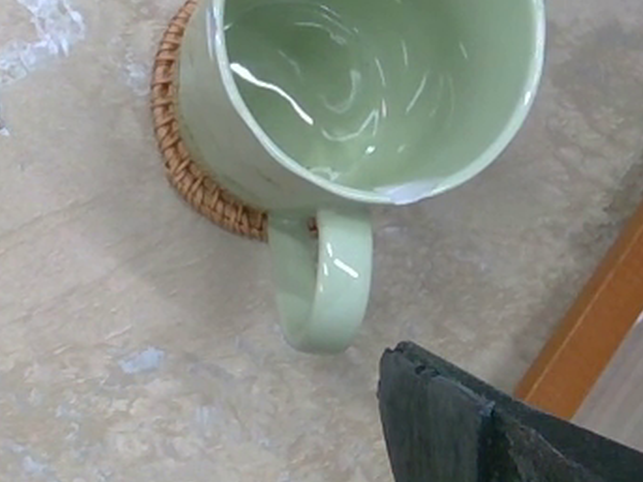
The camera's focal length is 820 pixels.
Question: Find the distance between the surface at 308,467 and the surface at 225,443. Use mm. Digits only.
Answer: 32

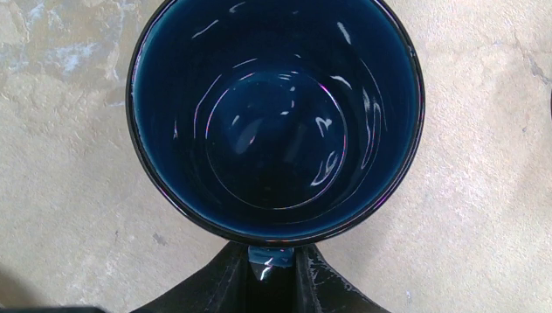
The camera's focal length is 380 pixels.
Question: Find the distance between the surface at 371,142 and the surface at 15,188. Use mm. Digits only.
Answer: 182

